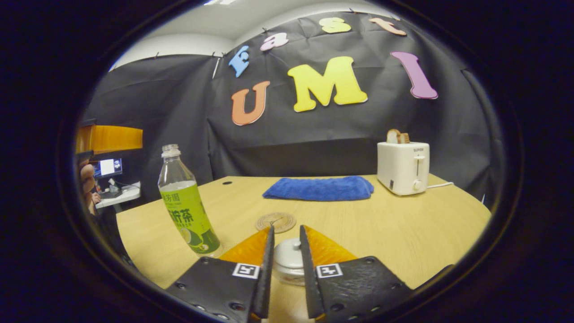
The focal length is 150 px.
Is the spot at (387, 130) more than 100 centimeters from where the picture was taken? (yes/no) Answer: no
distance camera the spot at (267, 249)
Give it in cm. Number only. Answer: 9.4
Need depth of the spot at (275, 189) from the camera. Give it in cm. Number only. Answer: 49.9
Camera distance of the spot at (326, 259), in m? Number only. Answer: 0.077
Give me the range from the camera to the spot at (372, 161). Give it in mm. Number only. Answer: 521
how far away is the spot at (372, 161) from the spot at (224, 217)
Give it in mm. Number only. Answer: 577
